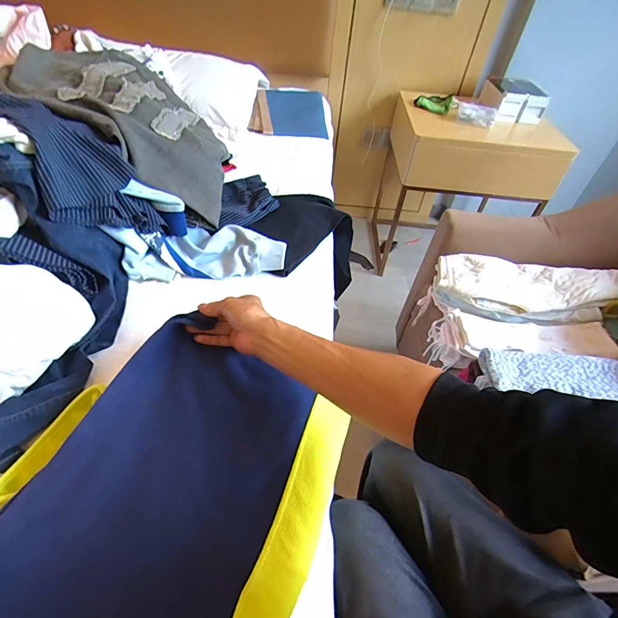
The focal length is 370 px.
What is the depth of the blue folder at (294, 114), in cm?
134.2
